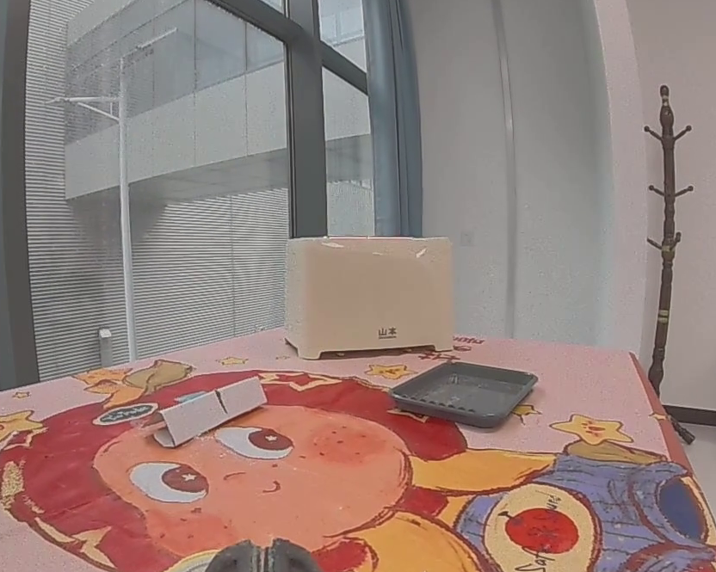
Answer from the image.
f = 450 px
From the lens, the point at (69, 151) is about 106 cm away.
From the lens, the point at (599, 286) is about 253 cm away.
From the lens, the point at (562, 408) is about 40 cm away.
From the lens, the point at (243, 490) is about 24 cm away.
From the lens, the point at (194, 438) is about 30 cm away.
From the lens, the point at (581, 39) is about 245 cm away.
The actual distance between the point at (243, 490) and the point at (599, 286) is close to 272 cm.
